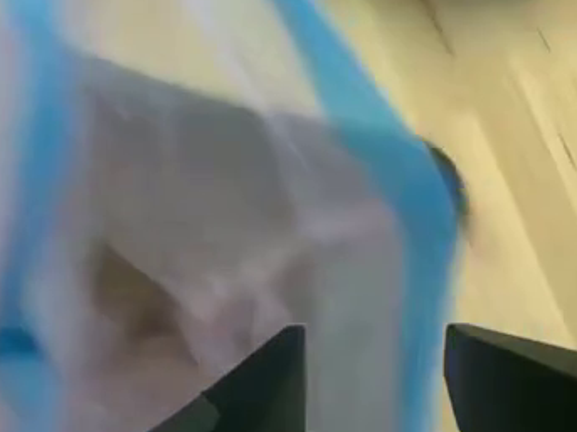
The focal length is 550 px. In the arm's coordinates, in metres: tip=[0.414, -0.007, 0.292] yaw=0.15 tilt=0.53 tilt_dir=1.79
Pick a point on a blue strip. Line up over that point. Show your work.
Blue strip: at (423, 283)
Where the gripper would land: (353, 346)
Gap right in the picture ≈ 0.053 m
Gap up in the picture ≈ 0.047 m
Picture right, in the arm's axes = (cos(yaw), sin(yaw)) = (cos(0.15), sin(0.15)) = (0.989, 0.149)
Picture up, in the arm's axes = (-sin(yaw), cos(yaw)) = (-0.149, 0.989)
Move = gap right × picture right + gap up × picture up = 0.053 × (0.989, 0.149) + 0.047 × (-0.149, 0.989) = (0.045, 0.054) m
Goal = tip + move = (0.414, -0.007) + (0.045, 0.054) = (0.459, 0.047) m
Distance to move = √(0.045² + 0.054²) = 0.070 m
Lined up before the move (within 0.02 m)? 0.070 ≥ 0.02, so no
